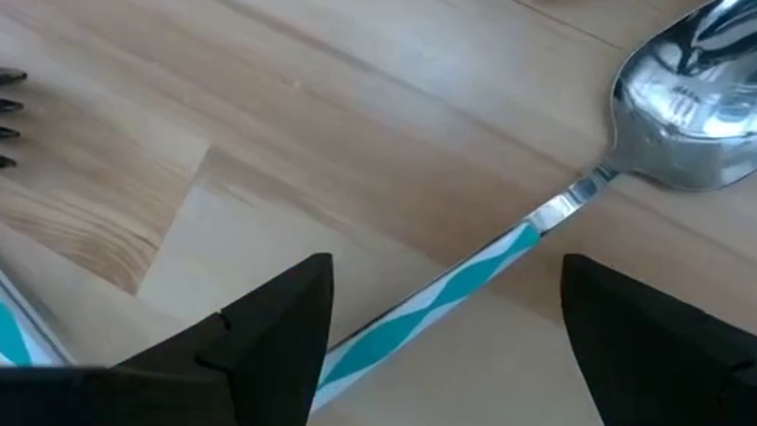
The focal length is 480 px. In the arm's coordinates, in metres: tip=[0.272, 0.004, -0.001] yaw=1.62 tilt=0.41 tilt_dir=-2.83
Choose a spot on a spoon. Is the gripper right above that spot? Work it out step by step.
Spoon: pixel (676, 128)
Where the gripper would land: (454, 271)
Offset right in the image ~ 0.048 m
Offset up in the image ~ 0.031 m
Image right, in the arm's axes = (cos(yaw), sin(yaw)) = (cos(1.62), sin(1.62)) = (-0.049, 0.999)
Image up, in the arm's axes = (-sin(yaw), cos(yaw)) = (-0.999, -0.049)
Move = offset right * image right + offset up * image up = 0.048 * (-0.049, 0.999) + 0.031 * (-0.999, -0.049) = (-0.033, 0.046) m
Target = tip + move = (0.272, 0.004) + (-0.033, 0.046) = (0.239, 0.050) m
Distance to move = sqrt((-0.033)**2 + 0.046**2) = 0.057 m
Lined up (within 0.02 m)? 0.057 >= 0.02, so no
